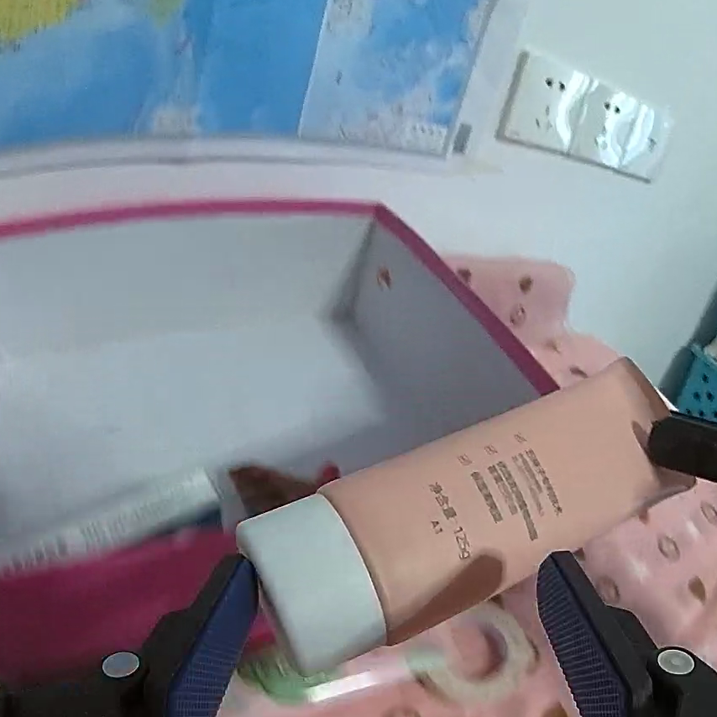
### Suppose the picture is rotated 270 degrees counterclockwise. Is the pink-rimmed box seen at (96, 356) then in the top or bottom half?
top

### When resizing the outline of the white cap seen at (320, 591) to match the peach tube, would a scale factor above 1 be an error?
no

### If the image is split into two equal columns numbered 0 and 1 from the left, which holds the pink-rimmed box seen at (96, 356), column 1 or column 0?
column 0

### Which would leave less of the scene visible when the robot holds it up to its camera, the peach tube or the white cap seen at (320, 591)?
the peach tube

